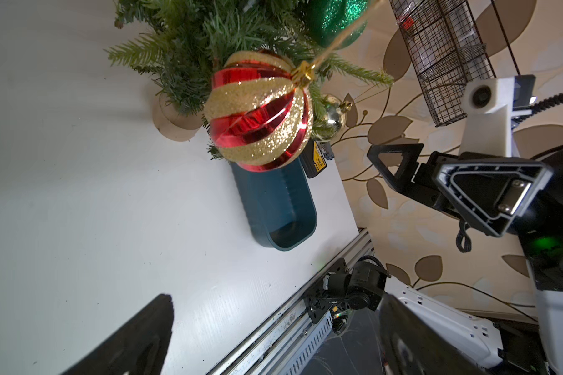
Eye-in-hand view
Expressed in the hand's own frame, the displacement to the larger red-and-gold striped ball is 1.1 cm left, 7.2 cm up and 6.0 cm forward.
